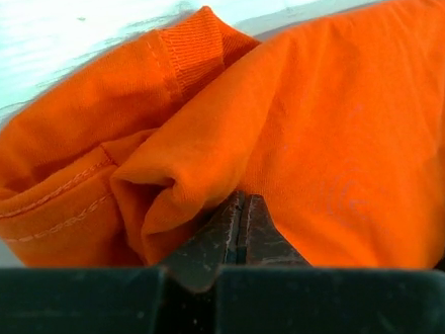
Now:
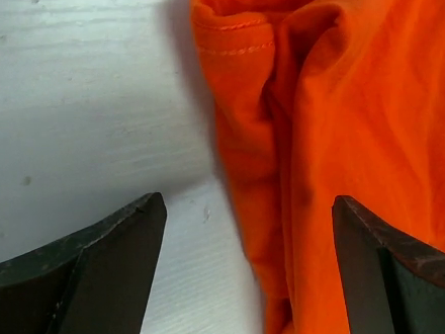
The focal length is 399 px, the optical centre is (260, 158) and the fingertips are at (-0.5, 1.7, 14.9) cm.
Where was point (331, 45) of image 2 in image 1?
[171, 208]
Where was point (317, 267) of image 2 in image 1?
out of view
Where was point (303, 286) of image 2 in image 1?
out of view
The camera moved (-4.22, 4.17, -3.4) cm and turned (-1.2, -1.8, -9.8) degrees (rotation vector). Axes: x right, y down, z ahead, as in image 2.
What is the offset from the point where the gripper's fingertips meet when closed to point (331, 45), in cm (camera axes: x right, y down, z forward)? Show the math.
In image 1: (171, 208)
Lens distortion: small
Corrected for the turn = (171, 208) rotated by (1.2, 1.8, 9.8) degrees = (178, 185)
Parallax in x = 178 - 331 = -153 px
Pixels from centre = 178 - 260 = -82 px
Depth = (focal length * move right - pixels from centre * move ahead) / parallax = (399 * (-4.22) - (-82) * (-3.4)) / (-153) = (-1683.78 - 278.8) / (-153) = -1962.58 / (-153) = 12.8 cm
Right of the camera = (x - centre x) * depth / focal length = (331 - 260) * 12.8 / 399 = 2.3 cm
Down from the camera = (y - centre y) * depth / focal length = (45 - 158) * 12.8 / 399 = -3.6 cm
Offset = (right, down, depth) - fingertips = (2.3, -3.6, 12.8) - (-0.5, 1.7, 14.9) = (2.8, -5.3, -2.1) cm
Between the fingers? no
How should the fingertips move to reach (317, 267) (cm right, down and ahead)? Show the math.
In image 1: out of view, so can't triangulate
Estimated depth: about 17.5 cm
Right of the camera = (x - centre x) * depth / focal length = (317 - 260) * 17.5 / 399 = 2.5 cm
Down from the camera = (y - centre y) * depth / focal length = (267 - 158) * 17.5 / 399 = 4.8 cm
Offset = (right, down, depth) - fingertips = (2.5, 4.8, 17.5) - (-0.5, 1.7, 14.9) = (3.0, 3.1, 2.6) cm
Between the fingers? no
